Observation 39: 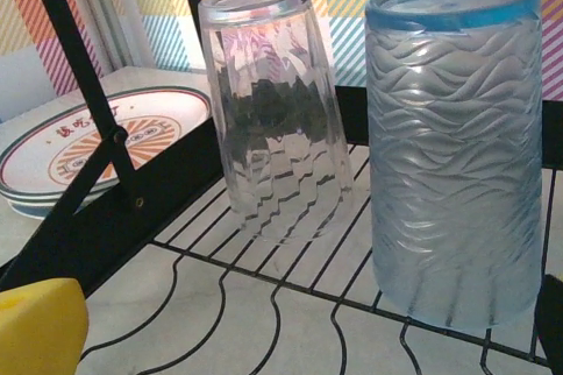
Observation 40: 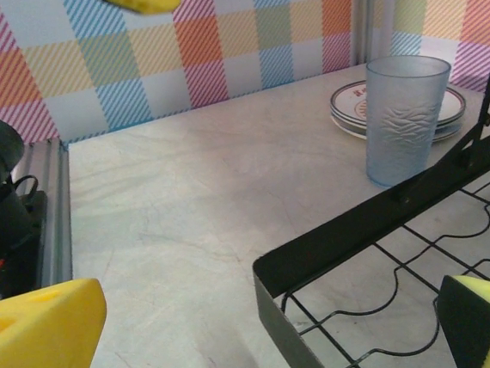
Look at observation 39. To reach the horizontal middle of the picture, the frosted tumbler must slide left.
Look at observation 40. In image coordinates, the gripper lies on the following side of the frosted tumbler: left.
